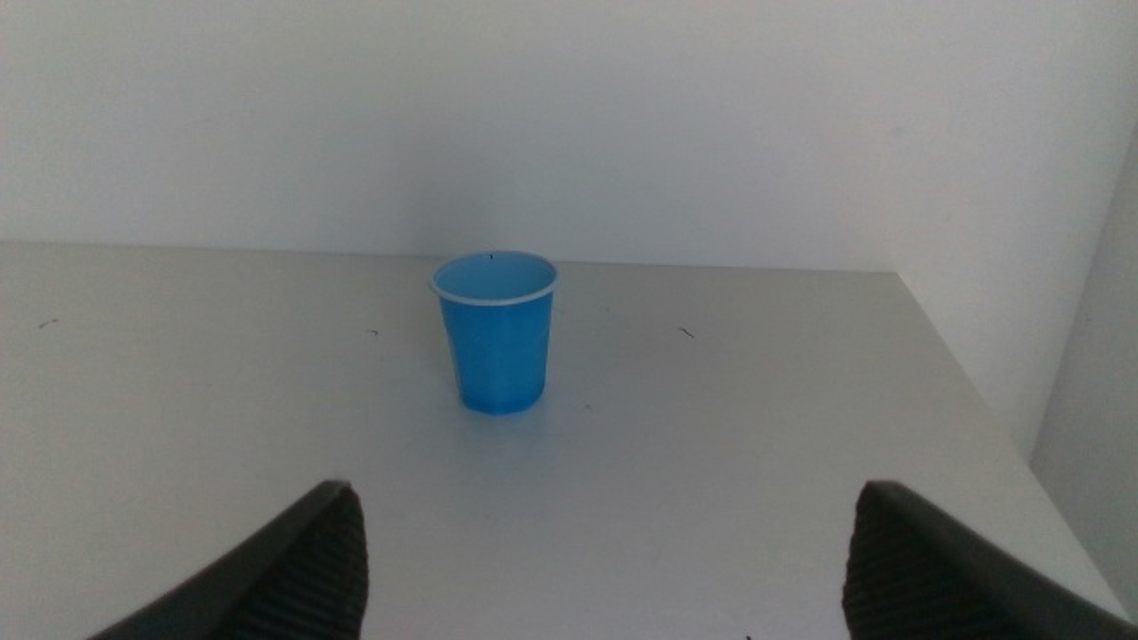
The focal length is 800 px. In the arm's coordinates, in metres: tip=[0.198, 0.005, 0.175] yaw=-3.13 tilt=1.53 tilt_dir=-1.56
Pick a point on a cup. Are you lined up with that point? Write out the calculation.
Cup: pixel (495, 333)
Spot straight below the gripper: below the picture
Gap right in the picture ≈ -0.047 m
Gap up in the picture ≈ 0.284 m
Picture right, in the arm's axes = (cos(yaw), sin(yaw)) = (cos(-3.13), sin(-3.13)) = (-1.000, -0.012)
Picture up, in the arm's axes = (-sin(yaw), cos(yaw)) = (0.012, -1.000)
Move = gap right × picture right + gap up × picture up = -0.047 × (-1.000, -0.012) + 0.284 × (0.012, -1.000) = (0.050, -0.283) m
Target = tip + move = (0.198, 0.005) + (0.050, -0.283) = (0.248, -0.278) m
Length of the move = √(0.050² + (-0.283)²) = 0.287 m
Lined up (within 0.02 m)? 0.287 ≥ 0.02, so no
